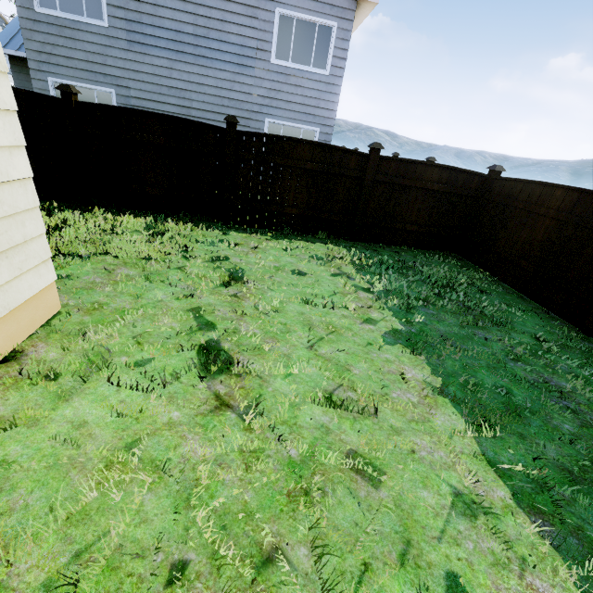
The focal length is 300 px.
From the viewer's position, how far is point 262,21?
9391mm

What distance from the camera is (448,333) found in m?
4.11

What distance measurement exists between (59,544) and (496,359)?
4239mm

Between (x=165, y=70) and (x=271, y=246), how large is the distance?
824cm

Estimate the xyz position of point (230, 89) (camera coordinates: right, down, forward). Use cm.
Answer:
(-227, -708, 1014)

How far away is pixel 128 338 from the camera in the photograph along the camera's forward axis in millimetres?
2973

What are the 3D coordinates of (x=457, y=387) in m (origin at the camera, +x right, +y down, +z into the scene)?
(1.68, 0.96, 3.11)

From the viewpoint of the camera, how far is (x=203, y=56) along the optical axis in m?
9.66

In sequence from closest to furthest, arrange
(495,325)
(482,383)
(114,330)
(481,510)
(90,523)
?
(90,523), (481,510), (114,330), (482,383), (495,325)

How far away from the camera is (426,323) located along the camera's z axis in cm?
425

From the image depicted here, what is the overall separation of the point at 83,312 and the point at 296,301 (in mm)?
2502

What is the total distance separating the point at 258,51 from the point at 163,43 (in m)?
3.00

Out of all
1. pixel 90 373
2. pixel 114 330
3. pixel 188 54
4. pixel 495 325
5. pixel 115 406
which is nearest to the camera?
pixel 115 406

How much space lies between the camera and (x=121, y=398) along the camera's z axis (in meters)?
2.34

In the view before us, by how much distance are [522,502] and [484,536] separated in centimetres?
49

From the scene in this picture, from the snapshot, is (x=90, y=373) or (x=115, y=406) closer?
(x=115, y=406)

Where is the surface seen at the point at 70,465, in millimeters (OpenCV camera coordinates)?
(-1410, 1057, 1853)

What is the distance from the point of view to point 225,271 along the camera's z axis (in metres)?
4.75

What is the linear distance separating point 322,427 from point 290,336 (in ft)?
3.91

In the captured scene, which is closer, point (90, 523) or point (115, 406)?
point (90, 523)

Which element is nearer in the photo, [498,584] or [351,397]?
[498,584]

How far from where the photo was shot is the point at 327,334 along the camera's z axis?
3615mm

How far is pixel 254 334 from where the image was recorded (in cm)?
336
